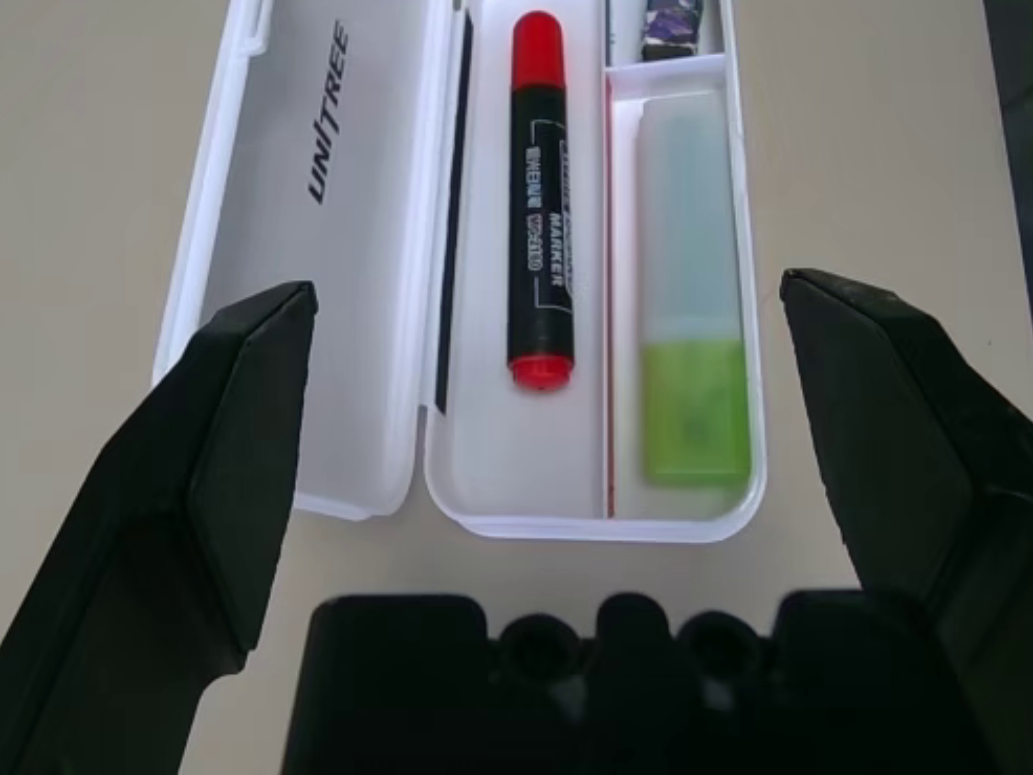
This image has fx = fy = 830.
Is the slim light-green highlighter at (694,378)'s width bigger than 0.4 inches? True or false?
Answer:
True.
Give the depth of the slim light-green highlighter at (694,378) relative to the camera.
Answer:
Roughly 21.2 centimetres.
